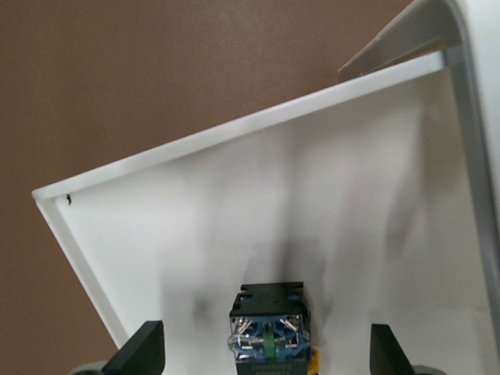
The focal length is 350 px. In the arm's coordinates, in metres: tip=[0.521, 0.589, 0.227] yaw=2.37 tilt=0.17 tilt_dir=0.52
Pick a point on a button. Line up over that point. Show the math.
Button: pixel (270, 348)
Spot straight below the gripper: (270, 330)
Gap right in the image ≈ 0.000 m
Gap up in the image ≈ -0.006 m
Image right, in the arm's axes = (cos(yaw), sin(yaw)) = (cos(2.37), sin(2.37)) = (-0.717, 0.697)
Image up, in the arm's axes = (-sin(yaw), cos(yaw)) = (-0.697, -0.717)
Move = gap right * image right + gap up * image up = 0.000 * (-0.717, 0.697) + (-0.006) * (-0.697, -0.717) = (0.004, 0.004) m
New position = tip + move = (0.521, 0.589) + (0.004, 0.004) = (0.525, 0.593) m
Length of the move = sqrt(0.004^2 + 0.004^2) = 0.006 m
Lined up before the move (within 0.02 m)? 0.006 < 0.02, so yes
